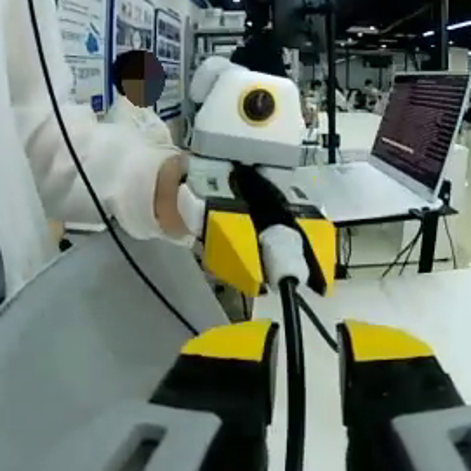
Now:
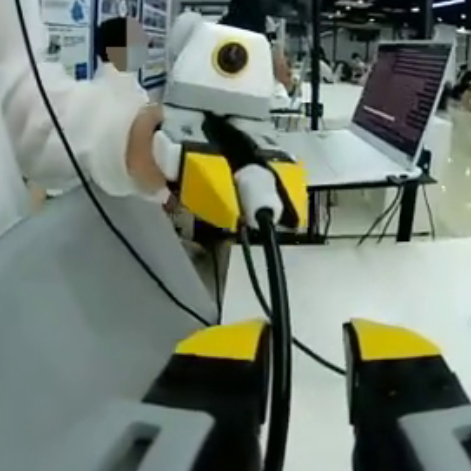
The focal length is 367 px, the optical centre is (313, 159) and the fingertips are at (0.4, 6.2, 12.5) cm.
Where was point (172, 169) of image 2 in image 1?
[197, 226]
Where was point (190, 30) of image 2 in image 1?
[215, 77]
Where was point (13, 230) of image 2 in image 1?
[41, 275]
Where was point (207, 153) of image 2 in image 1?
[232, 211]
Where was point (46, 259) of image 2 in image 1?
[75, 304]
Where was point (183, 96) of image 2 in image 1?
[209, 146]
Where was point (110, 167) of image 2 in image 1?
[135, 213]
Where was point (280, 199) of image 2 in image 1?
[307, 263]
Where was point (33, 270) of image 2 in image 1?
[64, 315]
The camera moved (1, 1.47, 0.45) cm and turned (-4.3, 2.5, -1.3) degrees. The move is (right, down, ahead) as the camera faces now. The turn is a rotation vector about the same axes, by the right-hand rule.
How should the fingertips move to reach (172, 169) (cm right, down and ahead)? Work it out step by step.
In image 1: (197, 226)
Lens distortion: too large to triangulate
Depth by eye: about 19.7 cm
Right of the camera: about -7.9 cm
Down from the camera: about 0.6 cm
From the fingertips = (right, down, depth) - fingertips = (-7.9, 0.6, 19.7) - (0.4, 6.2, 12.5) = (-8.3, -5.6, 7.2) cm
Between the fingers? no
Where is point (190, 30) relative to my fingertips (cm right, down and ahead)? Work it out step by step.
In image 1: (215, 77)
Lens distortion: too large to triangulate
Depth by eye: about 24.1 cm
Right of the camera: about -8.8 cm
Down from the camera: about -9.2 cm
From the fingertips = (right, down, depth) - fingertips = (-8.8, -9.2, 24.1) - (0.4, 6.2, 12.5) = (-9.2, -15.4, 11.6) cm
Between the fingers? no
